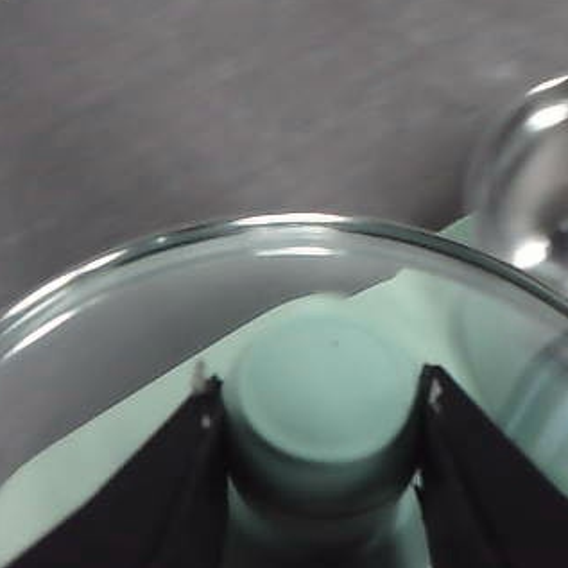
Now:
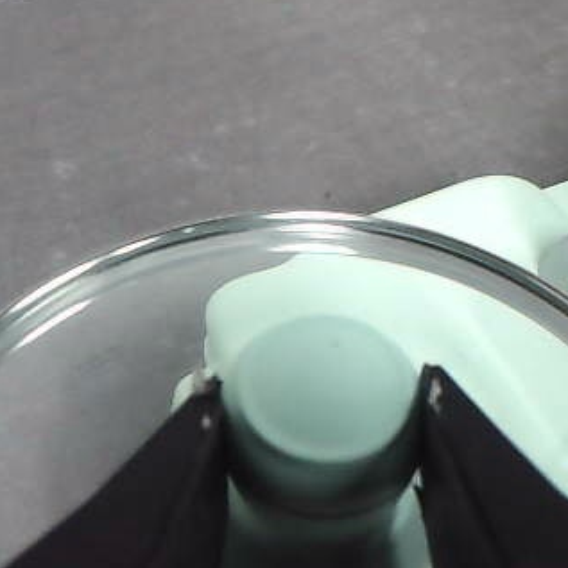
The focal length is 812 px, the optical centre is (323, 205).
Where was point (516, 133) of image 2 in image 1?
[345, 185]
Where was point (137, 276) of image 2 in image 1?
moved
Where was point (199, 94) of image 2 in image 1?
out of view
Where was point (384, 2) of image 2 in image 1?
[181, 47]
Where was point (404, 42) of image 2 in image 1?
[209, 93]
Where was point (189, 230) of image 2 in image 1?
moved
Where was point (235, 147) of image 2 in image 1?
[30, 264]
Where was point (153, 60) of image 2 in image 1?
out of view
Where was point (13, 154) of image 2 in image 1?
out of view
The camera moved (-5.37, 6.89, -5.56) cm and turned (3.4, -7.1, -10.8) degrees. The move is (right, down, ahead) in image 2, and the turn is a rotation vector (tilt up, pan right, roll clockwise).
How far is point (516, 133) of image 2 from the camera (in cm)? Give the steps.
Same point in image 1: (345, 185)
Lens distortion: small
Without the rotation = (345, 185) rotated by (-3.4, 7.1, 10.8) degrees = (445, 247)
Shift in y = 247 - 133 = 114 px
Pixels from centre = 247 - 205 = 42 px
Depth = (focal length * move down - pixels from centre * move ahead) / shift = (812 * 6.89 - 42 * (-5.56)) / 114 = (5594.68 - (-233.52)) / 114 = 5828.2 / 114 = 51.1 cm
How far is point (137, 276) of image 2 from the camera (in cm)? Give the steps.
Same point in image 1: it moved, so can't triangulate
Depth by eye: about 18.3 cm
